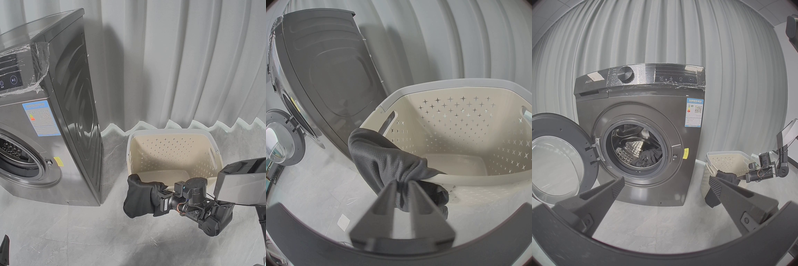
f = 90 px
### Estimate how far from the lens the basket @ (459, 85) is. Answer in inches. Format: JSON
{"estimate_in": 8.3}

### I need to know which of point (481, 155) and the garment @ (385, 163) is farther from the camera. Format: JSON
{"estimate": "point (481, 155)"}

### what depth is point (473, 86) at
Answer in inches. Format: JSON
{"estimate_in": 7.5}

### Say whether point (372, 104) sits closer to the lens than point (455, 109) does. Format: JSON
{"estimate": false}

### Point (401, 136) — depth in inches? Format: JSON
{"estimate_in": 11.9}

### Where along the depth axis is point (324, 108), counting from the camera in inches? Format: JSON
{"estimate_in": 8.6}

